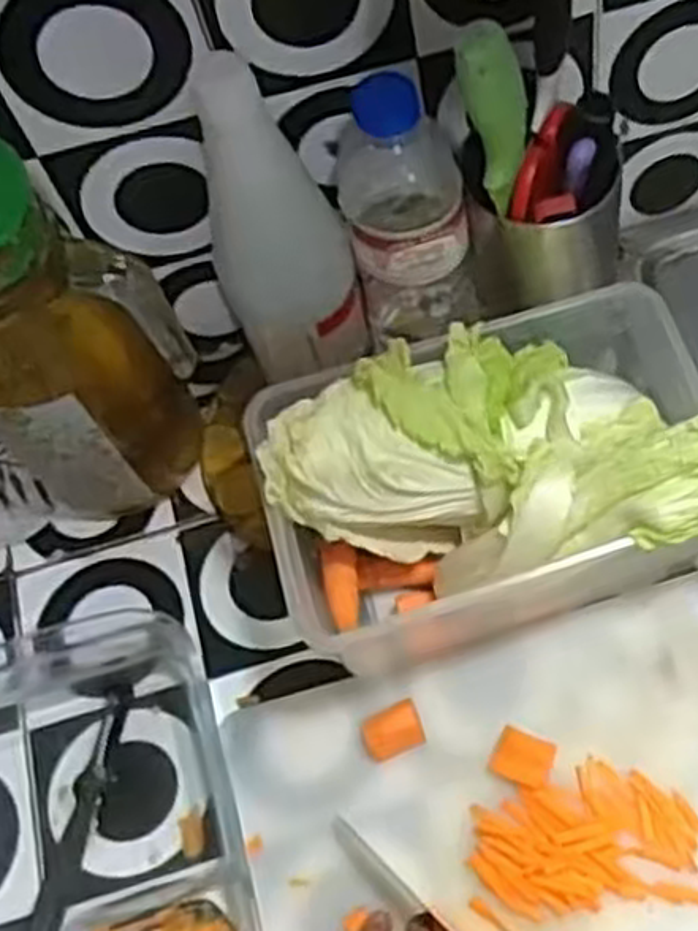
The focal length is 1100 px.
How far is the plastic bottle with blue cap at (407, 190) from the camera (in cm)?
58.9
